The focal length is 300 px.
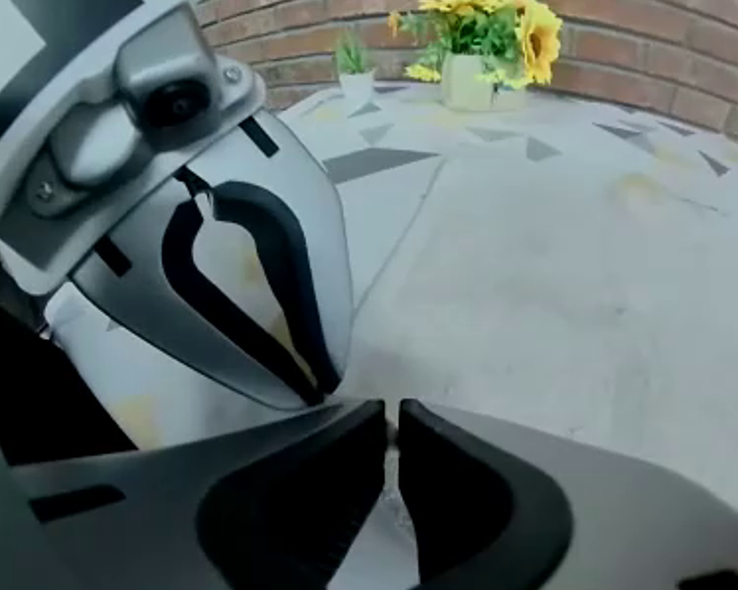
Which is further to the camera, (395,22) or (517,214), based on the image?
(395,22)

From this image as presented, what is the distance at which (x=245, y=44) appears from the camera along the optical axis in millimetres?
507

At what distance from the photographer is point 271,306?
0.187m

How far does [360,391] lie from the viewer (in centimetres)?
14.3

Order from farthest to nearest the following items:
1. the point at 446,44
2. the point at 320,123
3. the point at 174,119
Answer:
the point at 320,123, the point at 446,44, the point at 174,119

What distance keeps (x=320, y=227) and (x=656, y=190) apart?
12.35 inches

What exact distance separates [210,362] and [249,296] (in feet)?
0.334

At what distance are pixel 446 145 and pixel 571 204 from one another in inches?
5.95

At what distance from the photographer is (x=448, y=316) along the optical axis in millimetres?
161

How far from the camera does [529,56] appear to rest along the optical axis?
0.242 m

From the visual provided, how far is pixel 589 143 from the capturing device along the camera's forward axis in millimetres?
266

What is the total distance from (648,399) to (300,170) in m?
0.189

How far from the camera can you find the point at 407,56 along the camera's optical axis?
0.423m

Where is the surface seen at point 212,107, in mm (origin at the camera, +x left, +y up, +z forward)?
(45, 51, 70)

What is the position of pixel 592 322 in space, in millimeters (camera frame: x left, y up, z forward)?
(-124, -18, 140)

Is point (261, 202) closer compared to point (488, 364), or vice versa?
point (261, 202)

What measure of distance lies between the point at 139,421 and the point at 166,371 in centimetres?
3.3

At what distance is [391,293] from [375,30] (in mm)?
511

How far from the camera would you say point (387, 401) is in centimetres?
13.9

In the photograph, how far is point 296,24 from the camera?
1.446ft

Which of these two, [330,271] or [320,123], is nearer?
[330,271]

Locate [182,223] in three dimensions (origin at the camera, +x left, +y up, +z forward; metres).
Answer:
(0.063, 0.023, 0.092)

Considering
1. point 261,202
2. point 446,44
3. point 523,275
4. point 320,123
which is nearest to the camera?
point 261,202
